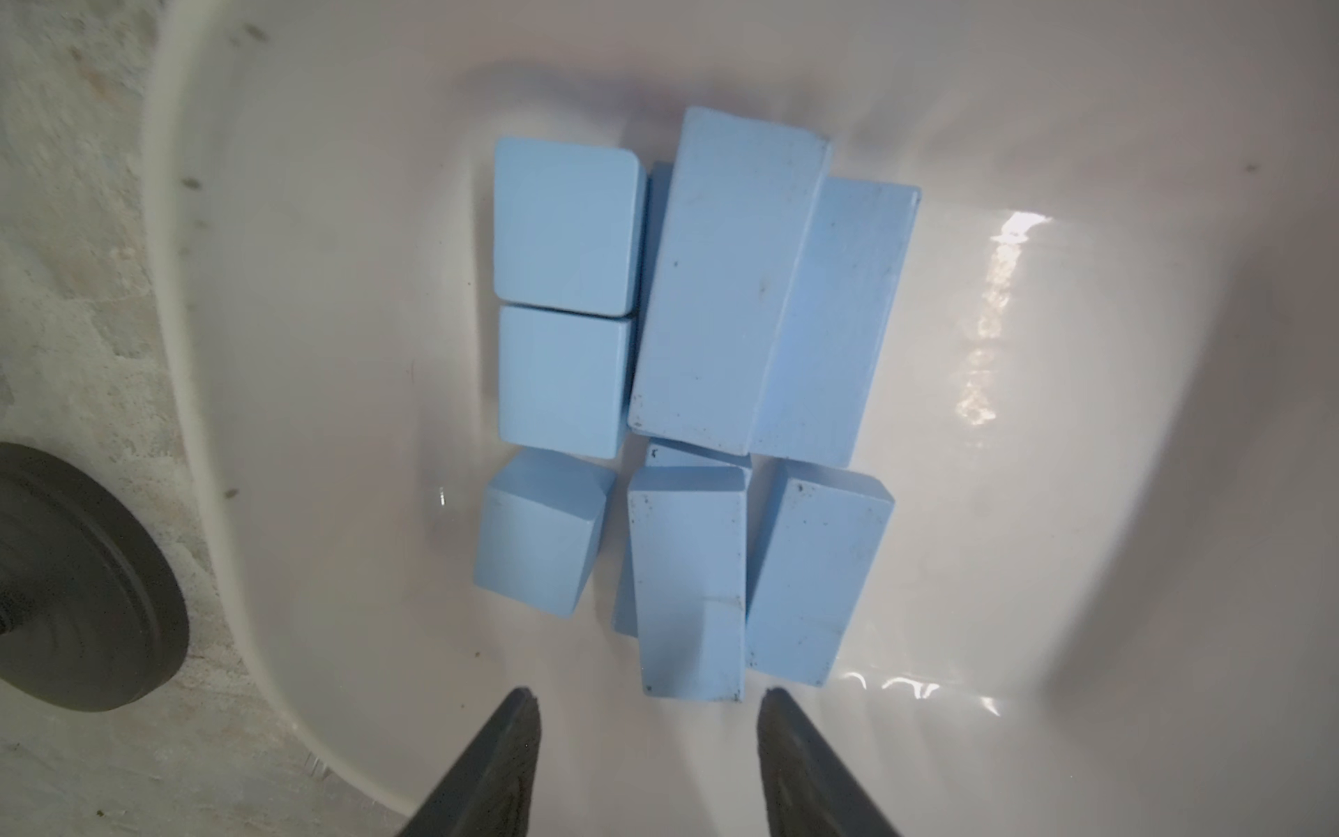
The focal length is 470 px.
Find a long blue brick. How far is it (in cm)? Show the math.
Location: (750, 169)
Edges: (655, 266), (787, 297)
Size in the image = sqrt((787 - 655)**2 + (297 - 266)**2) = 136 px
Actual size ~ 2.8 cm
Depth = focal length * actual size / size in the image = 470 * 2.8 / 136 = 9.7 cm
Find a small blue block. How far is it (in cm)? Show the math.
Location: (546, 498)
Edges: (482, 509), (597, 546)
Size in the image = sqrt((597 - 482)**2 + (546 - 509)**2) = 121 px
Actual size ~ 3.1 cm
Depth = focal length * actual size / size in the image = 470 * 3.1 / 121 = 12.0 cm
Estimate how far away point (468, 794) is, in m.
0.066
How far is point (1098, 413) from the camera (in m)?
0.118
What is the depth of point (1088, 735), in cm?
13.9
